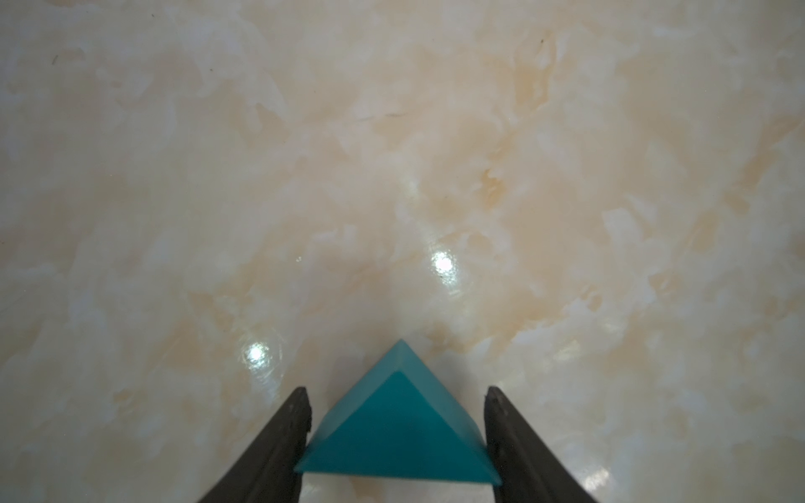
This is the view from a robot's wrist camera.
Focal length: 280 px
The camera depth at the teal block is 7 cm.
